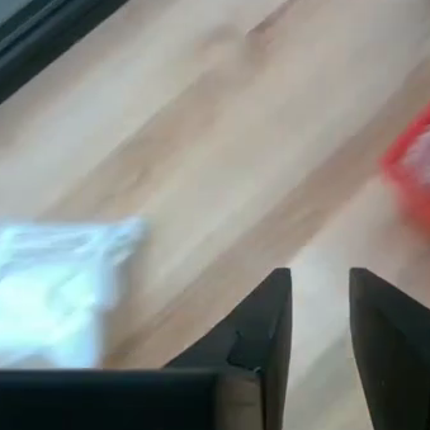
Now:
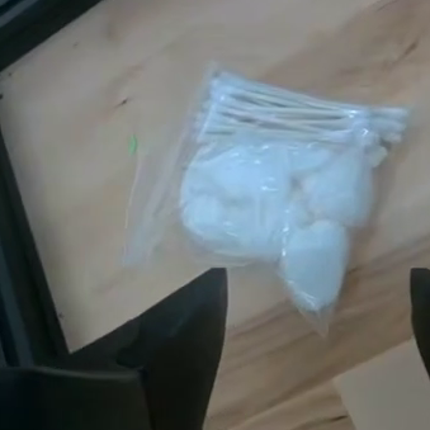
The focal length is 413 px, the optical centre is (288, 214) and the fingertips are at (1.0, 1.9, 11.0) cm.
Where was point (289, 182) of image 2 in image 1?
[50, 290]
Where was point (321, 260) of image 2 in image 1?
[79, 340]
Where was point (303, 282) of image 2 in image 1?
[68, 357]
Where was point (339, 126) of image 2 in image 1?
[84, 243]
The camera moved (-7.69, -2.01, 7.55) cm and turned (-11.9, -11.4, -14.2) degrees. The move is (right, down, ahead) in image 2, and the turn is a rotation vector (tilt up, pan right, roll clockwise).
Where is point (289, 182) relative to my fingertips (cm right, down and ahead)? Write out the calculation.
Same point in image 1: (50, 290)
Lens distortion: small
Without the rotation = (50, 290) rotated by (11.9, 11.4, 14.2) degrees = (149, 156)
Disparity in x = 149 − 289 = -140 px
Pixels from centre = 149 − 288 = -139 px
Depth = (focal length × move right − pixels from centre × move ahead) / disparity = (413 × (-7.69) − (-139) × 7.55) / (-140) = (-3175.97 − (-1049.45)) / (-140) = -2126.52 / (-140) = 15.2 cm
Right of the camera = (x − centre x) × depth / focal length = (289 − 288) × 15.2 / 413 = 0.0 cm
Down from the camera = (y − centre y) × depth / focal length = (182 − 214) × 15.2 / 413 = -1.2 cm
From the fingertips = (right, down, depth) − fingertips = (0.0, -1.2, 15.2) − (1.0, 1.9, 11.0) = (-1.0, -3.1, 4.2) cm
Between the fingers? no
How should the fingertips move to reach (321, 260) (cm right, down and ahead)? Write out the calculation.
Same point in image 1: (79, 340)
Lens distortion: small
Without the rotation = (79, 340) rotated by (11.9, 11.4, 14.2) degrees = (166, 206)
Disparity in x = 166 − 321 = -155 px
Pixels from centre = 166 − 288 = -122 px
Depth = (focal length × move right − pixels from centre × move ahead) / disparity = (413 × (-7.69) − (-122) × 7.55) / (-155) = (-3175.97 − (-921.1)) / (-155) = -2254.87 / (-155) = 14.5 cm
Right of the camera = (x − centre x) × depth / focal length = (321 − 288) × 14.5 / 413 = 1.2 cm
Down from the camera = (y − centre y) × depth / focal length = (260 − 214) × 14.5 / 413 = 1.6 cm
From the fingertips = (right, down, depth) − fingertips = (1.2, 1.6, 14.5) − (1.0, 1.9, 11.0) = (0.2, -0.3, 3.5) cm
Between the fingers? no
